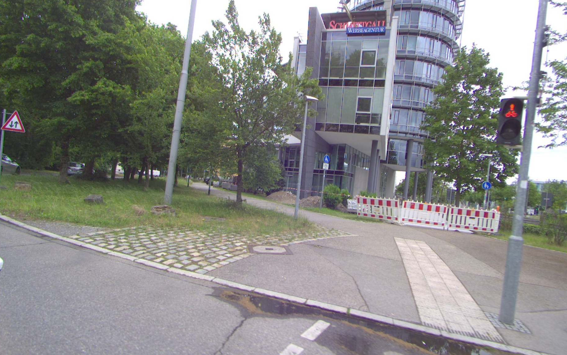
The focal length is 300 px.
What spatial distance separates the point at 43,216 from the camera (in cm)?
711

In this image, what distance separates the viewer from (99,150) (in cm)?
1296

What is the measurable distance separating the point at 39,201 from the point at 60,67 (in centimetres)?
761

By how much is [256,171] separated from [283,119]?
2.50m

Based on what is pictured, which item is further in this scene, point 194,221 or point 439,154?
point 439,154

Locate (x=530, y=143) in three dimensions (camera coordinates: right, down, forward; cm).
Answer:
(320, -42, 389)

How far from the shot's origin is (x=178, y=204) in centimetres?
1096

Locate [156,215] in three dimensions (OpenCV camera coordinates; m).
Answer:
(-3.25, 0.93, 7.88)

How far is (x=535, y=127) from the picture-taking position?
3901 mm

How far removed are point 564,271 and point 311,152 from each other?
20.3 meters

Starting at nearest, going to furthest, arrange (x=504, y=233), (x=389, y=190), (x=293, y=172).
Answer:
(x=504, y=233) < (x=293, y=172) < (x=389, y=190)

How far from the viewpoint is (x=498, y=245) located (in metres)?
9.86

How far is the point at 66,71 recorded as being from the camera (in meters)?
12.8

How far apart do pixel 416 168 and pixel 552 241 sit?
38.0m

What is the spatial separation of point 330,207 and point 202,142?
9029mm

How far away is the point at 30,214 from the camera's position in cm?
733

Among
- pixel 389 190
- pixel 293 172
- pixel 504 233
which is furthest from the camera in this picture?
pixel 389 190

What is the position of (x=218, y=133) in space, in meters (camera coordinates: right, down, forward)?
(-2.29, -1.47, 10.78)

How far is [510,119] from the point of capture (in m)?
3.86

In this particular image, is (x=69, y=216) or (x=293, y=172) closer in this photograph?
(x=69, y=216)

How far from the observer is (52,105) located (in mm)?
12523

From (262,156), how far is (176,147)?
299cm

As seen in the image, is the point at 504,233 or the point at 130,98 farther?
the point at 504,233
